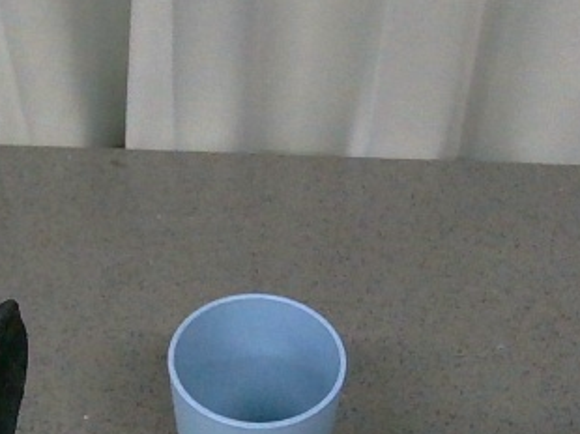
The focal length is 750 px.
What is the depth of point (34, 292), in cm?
50.4
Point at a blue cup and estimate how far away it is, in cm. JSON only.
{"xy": [257, 361], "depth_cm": 37.4}
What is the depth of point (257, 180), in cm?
63.8
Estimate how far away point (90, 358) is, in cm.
45.4
